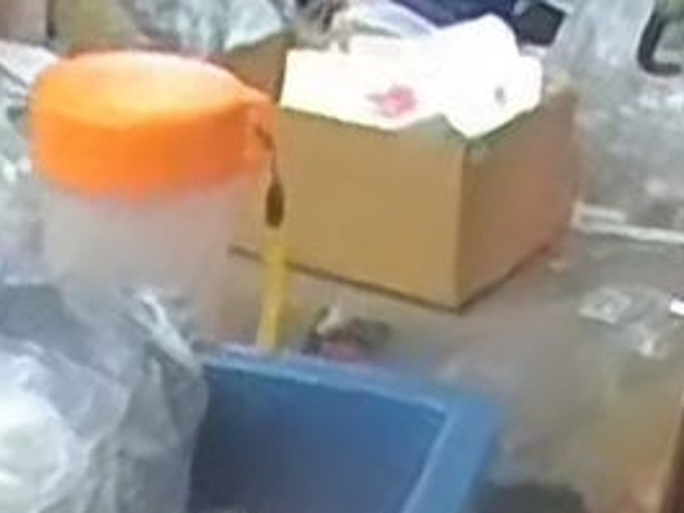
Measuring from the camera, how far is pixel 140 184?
64.7 centimetres

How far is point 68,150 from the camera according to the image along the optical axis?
0.632 meters

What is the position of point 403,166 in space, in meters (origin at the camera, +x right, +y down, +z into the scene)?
(0.025, -0.036, 0.800)

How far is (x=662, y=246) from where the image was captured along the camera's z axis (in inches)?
34.75

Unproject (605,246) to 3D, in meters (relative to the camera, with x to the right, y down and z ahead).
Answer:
(0.115, -0.005, 0.876)

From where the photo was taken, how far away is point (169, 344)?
1.822ft

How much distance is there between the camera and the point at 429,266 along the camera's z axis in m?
0.812

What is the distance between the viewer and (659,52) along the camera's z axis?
0.682m

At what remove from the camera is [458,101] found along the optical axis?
89.7cm

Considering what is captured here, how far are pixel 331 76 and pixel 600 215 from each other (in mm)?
138

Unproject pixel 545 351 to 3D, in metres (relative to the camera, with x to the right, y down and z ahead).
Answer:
(0.077, 0.036, 0.758)

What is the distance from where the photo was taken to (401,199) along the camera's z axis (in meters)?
0.808

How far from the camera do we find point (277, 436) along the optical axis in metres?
0.580

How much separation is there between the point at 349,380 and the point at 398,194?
0.797ft
